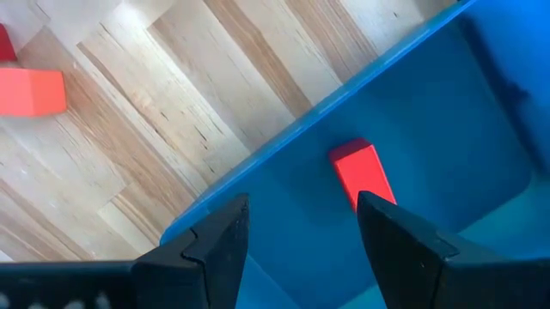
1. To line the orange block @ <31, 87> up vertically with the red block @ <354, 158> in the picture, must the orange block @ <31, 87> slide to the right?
yes
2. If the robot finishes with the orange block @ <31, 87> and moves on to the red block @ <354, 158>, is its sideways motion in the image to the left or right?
right
